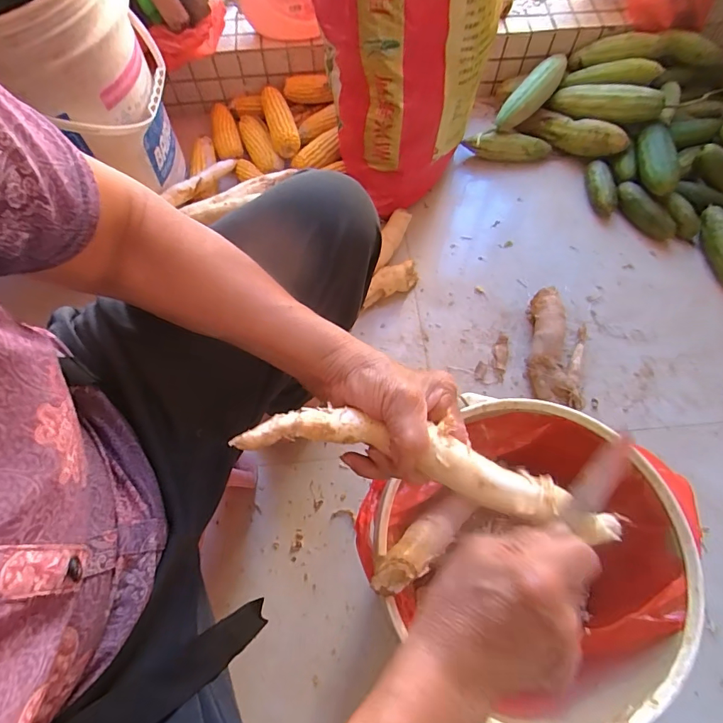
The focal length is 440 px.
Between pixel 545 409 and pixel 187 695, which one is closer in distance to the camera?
pixel 187 695

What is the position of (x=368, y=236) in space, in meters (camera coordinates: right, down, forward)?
(0.006, -0.105, 0.368)

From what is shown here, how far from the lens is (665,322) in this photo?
0.824m

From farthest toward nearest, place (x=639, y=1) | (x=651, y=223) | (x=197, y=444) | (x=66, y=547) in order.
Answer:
(x=639, y=1)
(x=651, y=223)
(x=197, y=444)
(x=66, y=547)

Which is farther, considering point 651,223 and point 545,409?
point 651,223

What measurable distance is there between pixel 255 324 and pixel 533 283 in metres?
0.681

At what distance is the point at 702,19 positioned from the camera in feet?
3.129

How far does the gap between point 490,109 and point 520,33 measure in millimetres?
153

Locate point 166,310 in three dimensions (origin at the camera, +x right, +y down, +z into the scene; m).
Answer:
(-0.139, -0.037, 0.313)

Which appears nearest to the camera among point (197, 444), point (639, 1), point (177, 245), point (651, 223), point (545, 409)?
point (177, 245)

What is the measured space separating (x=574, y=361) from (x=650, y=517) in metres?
0.387

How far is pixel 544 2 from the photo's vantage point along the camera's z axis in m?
0.986

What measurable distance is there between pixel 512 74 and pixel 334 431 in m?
1.082

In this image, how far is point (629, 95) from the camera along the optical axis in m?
0.907

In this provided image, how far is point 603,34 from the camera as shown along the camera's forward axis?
989 mm

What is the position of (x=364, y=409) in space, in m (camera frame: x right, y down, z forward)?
(0.002, 0.033, 0.301)

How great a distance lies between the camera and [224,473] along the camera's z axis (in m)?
0.381

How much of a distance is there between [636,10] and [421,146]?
2.268 feet

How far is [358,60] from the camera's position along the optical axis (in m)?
0.664

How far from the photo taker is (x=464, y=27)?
2.160ft

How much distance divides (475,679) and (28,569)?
219mm

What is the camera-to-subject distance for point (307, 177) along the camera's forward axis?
0.369 metres

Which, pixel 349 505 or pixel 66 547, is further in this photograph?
pixel 349 505
